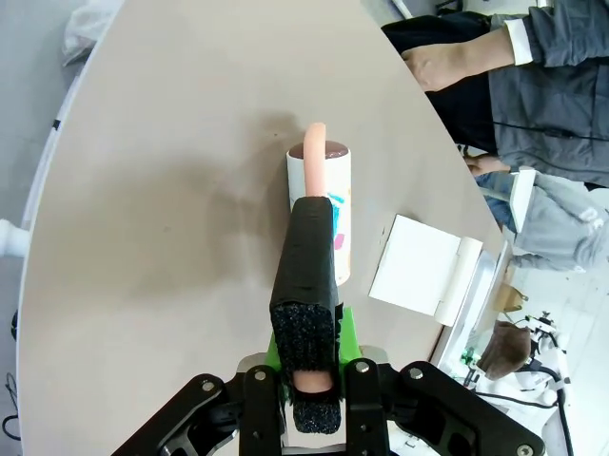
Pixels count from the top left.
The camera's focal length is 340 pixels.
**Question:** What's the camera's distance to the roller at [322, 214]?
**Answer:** It's roughly 15.3 cm from the lens.

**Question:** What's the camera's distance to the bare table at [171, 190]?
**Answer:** It's roughly 18.3 cm from the lens.

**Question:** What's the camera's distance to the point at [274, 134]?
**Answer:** It's roughly 22.6 cm from the lens.

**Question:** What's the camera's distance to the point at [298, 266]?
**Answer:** It's roughly 11.7 cm from the lens.

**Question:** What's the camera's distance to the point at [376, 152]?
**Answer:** It's roughly 32.5 cm from the lens.

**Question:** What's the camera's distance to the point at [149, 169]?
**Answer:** It's roughly 16.9 cm from the lens.

